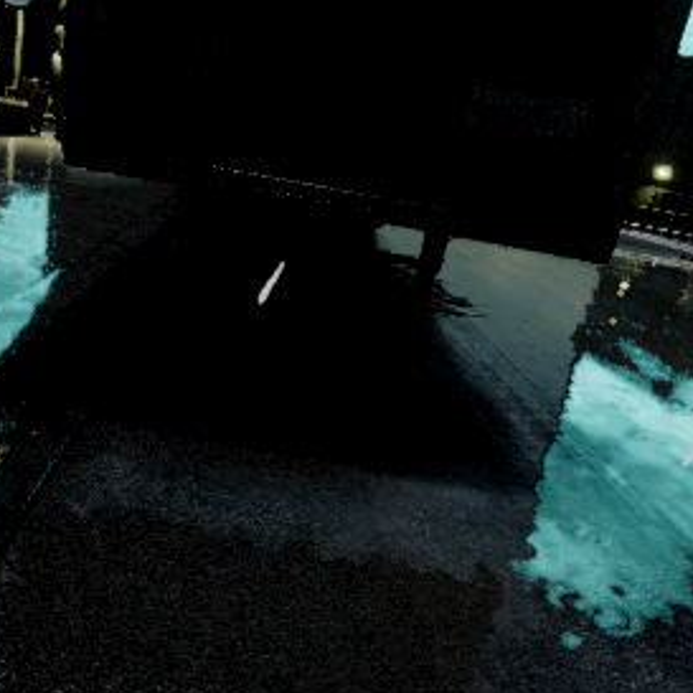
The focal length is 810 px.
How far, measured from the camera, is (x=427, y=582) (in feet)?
10.2

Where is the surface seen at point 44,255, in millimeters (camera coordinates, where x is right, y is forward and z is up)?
(-2443, 6380, 726)

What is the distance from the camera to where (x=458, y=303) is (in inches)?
392

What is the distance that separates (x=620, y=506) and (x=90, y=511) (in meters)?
2.78

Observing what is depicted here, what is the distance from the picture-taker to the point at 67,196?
1039cm

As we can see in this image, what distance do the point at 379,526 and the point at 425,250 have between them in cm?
429

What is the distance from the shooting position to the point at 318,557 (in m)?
3.10

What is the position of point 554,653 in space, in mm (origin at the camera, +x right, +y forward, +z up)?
(707, 2819, -1066)

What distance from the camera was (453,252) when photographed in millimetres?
15755

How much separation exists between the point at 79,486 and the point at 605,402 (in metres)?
4.57

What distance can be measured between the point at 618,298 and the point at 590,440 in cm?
874

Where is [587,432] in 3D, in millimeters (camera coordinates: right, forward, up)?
(1580, 5631, -600)

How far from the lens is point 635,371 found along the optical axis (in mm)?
8036

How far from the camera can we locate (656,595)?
3448 mm

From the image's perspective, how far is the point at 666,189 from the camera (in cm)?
4919

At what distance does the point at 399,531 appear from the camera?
137 inches

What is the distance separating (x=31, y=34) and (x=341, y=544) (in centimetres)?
5692
